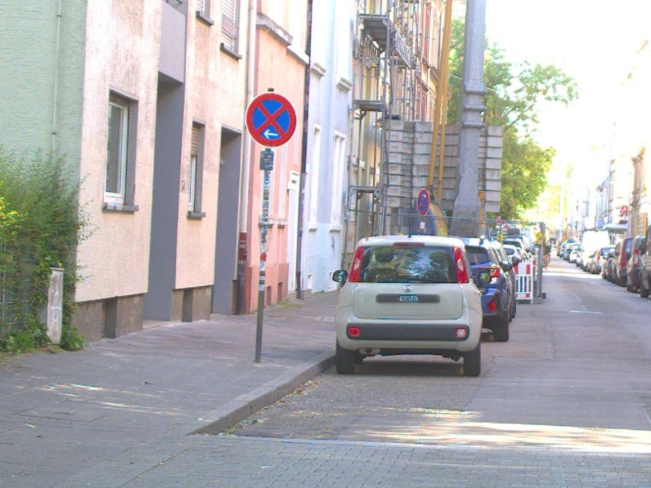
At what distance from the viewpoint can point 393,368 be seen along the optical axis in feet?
83.1

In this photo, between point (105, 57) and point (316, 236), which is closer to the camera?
point (105, 57)

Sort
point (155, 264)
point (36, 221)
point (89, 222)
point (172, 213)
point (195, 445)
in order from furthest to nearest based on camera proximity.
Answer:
point (172, 213), point (155, 264), point (89, 222), point (36, 221), point (195, 445)

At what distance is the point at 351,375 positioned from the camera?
24086 mm

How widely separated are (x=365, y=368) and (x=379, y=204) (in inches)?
1483

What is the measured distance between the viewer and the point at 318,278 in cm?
4551

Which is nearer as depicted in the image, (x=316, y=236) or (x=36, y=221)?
(x=36, y=221)

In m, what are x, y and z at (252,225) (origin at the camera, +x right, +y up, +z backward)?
(-1.19, 0.29, -36.55)

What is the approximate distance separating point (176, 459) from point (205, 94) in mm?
17505

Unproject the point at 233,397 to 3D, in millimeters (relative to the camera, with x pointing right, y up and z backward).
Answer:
(-774, -1271, -18667)

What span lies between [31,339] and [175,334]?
245 inches

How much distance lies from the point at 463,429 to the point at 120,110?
27.0ft

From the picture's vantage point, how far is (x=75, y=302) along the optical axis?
2261 cm

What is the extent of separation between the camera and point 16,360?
66.1 ft

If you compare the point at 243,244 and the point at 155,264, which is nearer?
the point at 155,264

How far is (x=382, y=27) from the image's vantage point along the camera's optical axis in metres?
58.1

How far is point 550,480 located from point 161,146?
14712mm

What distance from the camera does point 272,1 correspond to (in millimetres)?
36655

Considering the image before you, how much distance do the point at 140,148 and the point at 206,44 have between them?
13.2ft

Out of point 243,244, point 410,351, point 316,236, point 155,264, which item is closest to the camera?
point 410,351

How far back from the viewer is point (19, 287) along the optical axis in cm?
2032

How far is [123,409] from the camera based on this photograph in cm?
1677

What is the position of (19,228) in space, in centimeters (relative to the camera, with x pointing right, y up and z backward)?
(-274, 14, -2007)
